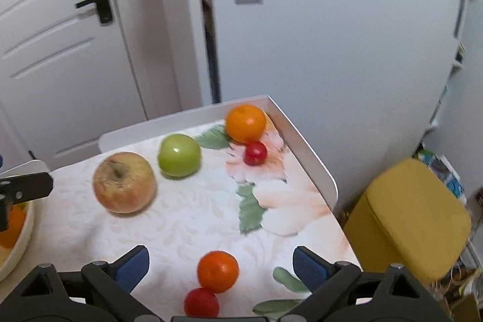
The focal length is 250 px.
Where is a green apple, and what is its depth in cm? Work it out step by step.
Pixel: (179, 155)
Opposite edges: (179, 133), (179, 179)
Span in pixels = 179 - 133 = 46 px
Real span ~ 5.6 cm
Distance from the camera = focal length * real span / span in pixels = 250 * 5.6 / 46 = 30.4 cm
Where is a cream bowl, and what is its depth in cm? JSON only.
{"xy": [21, 251], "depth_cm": 23.7}
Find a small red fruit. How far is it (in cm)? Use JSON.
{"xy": [255, 153], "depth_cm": 30.8}
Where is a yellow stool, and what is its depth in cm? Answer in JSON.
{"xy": [409, 218], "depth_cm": 59.0}
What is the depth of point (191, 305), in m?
0.19
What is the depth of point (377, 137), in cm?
68.2
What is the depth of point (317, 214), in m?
0.26
